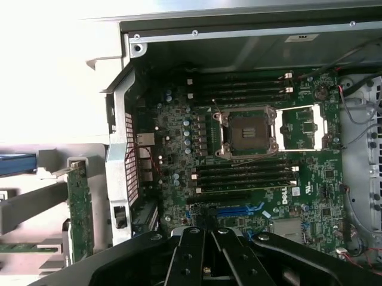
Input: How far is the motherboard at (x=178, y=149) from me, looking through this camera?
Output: 35.2 centimetres
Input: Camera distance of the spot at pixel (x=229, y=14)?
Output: 19.9 centimetres
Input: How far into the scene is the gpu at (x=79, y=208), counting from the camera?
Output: 30.7 centimetres
